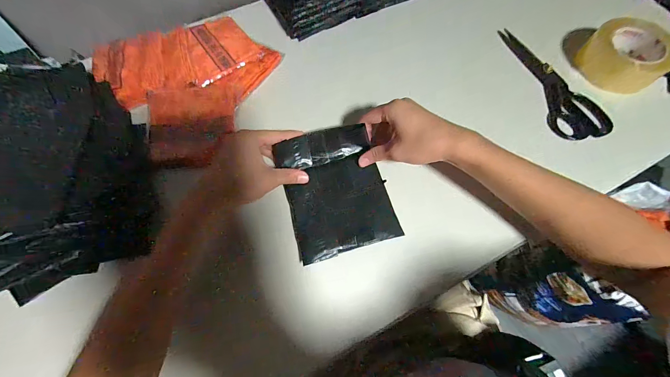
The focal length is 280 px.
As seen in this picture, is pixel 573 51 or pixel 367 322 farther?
pixel 573 51

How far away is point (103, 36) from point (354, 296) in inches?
23.19

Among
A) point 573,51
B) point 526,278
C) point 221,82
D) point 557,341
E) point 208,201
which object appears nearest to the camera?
point 208,201

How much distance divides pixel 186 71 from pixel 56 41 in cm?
23.1

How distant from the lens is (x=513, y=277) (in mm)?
855

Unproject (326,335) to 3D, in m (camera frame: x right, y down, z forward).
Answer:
(-0.010, 0.177, 0.344)

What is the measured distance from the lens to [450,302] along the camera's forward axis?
1.674ft

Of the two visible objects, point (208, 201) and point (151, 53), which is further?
point (151, 53)

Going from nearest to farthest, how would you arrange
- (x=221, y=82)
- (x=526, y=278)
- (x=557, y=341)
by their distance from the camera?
1. (x=221, y=82)
2. (x=526, y=278)
3. (x=557, y=341)

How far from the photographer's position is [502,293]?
912mm

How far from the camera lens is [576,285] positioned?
665 mm

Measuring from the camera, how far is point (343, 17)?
1.694ft

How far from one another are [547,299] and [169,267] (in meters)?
0.906

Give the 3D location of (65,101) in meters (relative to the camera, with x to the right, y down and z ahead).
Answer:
(-0.405, -0.131, 0.428)

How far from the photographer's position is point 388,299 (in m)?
0.352

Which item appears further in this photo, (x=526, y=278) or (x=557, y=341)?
(x=557, y=341)

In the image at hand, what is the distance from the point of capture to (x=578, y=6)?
2.149 ft

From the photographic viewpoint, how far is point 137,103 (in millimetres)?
440

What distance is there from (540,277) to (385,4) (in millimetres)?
771

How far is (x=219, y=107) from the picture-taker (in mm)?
434

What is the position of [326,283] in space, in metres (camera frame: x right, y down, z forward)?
(-0.011, 0.118, 0.355)

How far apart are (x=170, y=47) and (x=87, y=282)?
0.380m

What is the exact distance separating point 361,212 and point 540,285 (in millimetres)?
687
